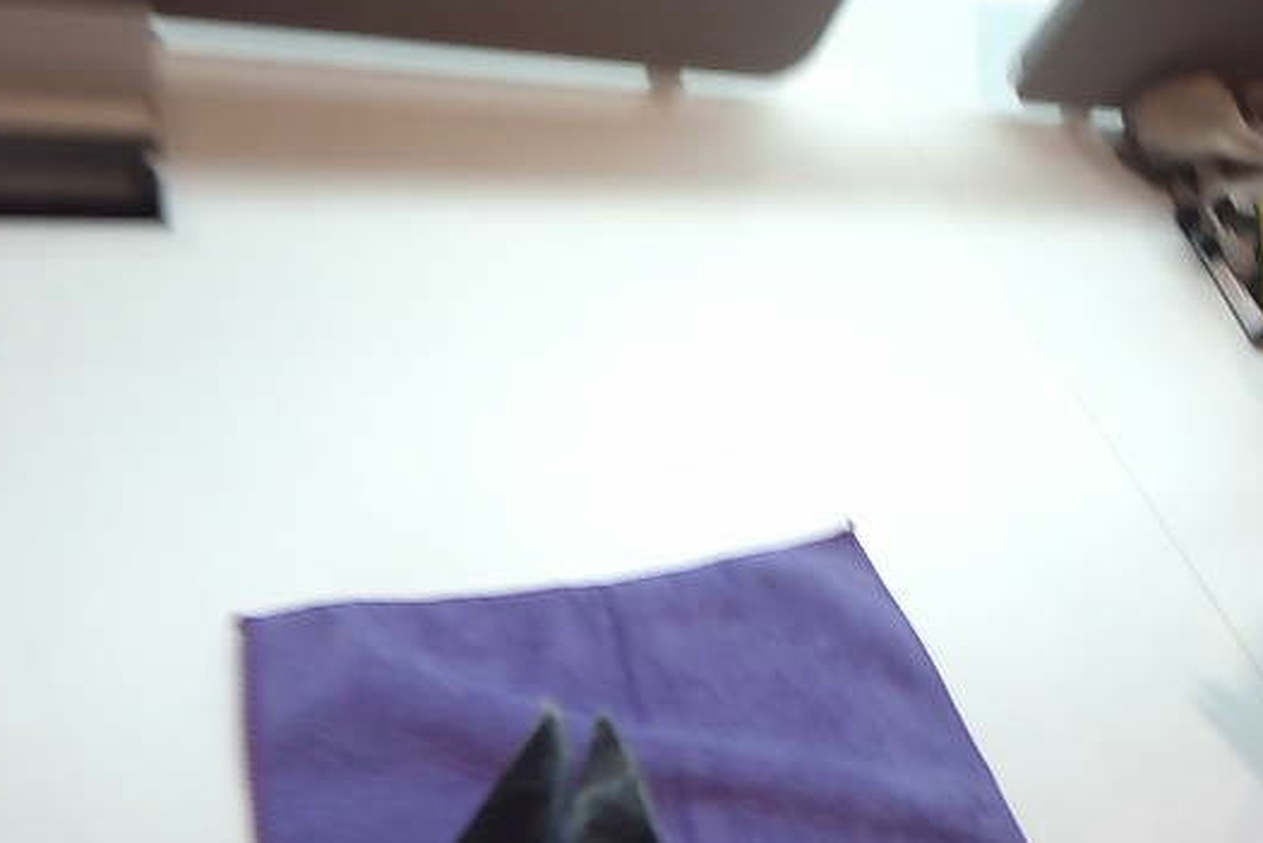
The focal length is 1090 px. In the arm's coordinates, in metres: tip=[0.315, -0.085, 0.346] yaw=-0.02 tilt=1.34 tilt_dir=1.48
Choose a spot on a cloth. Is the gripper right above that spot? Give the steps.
Cloth: at (709, 683)
Where the gripper would land: below the picture
Gap right in the picture ≈ 0.120 m
Gap up in the picture ≈ 0.191 m
Picture right, in the arm's axes = (cos(yaw), sin(yaw)) = (cos(-0.02), sin(-0.02)) = (1.000, -0.020)
Picture up, in the arm's axes = (-sin(yaw), cos(yaw)) = (0.020, 1.000)
Move = gap right × picture right + gap up × picture up = 0.120 × (1.000, -0.020) + 0.191 × (0.020, 1.000) = (0.124, 0.189) m
Target = tip + move = (0.315, -0.085) + (0.124, 0.189) = (0.439, 0.104) m
Length of the move = √(0.124² + 0.189²) = 0.226 m
Lined up (within 0.02 m)? 0.226 ≥ 0.02, so no
